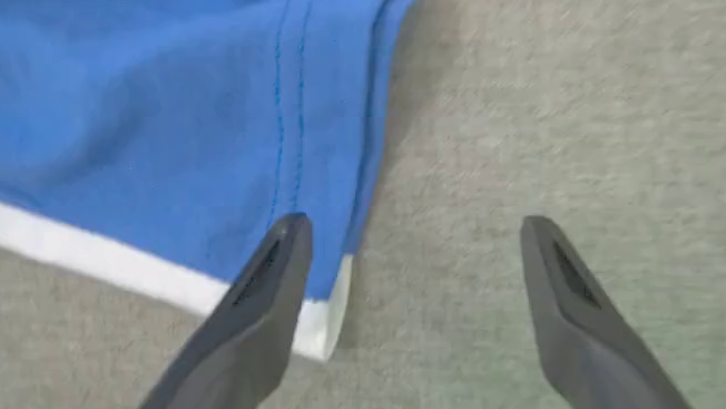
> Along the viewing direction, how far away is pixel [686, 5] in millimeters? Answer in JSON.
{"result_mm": 114}
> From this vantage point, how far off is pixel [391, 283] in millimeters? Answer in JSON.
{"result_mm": 131}
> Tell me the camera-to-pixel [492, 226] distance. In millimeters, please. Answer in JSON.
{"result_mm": 122}
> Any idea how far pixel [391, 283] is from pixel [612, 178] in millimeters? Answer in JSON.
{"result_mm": 56}
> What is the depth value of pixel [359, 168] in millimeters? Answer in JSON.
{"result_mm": 129}
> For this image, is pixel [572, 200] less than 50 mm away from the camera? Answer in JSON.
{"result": false}
